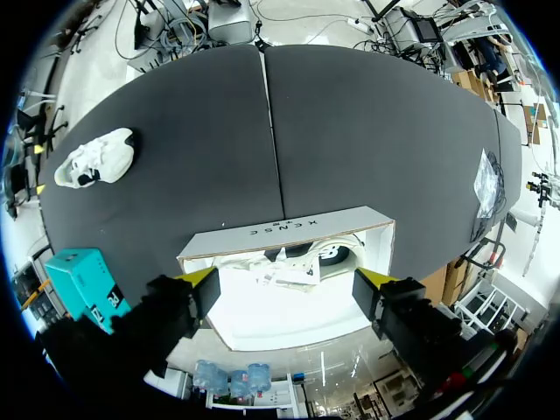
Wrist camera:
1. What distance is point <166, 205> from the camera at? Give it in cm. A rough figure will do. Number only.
33
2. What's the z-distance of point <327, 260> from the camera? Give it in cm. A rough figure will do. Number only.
34
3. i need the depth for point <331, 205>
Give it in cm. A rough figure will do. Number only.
37
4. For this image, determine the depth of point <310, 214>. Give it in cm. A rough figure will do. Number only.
37
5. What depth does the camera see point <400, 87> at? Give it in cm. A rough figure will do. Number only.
32
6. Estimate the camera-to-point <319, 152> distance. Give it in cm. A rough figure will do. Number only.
34
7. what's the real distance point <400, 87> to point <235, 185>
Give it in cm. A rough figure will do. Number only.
46
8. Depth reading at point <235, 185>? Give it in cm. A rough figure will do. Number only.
34
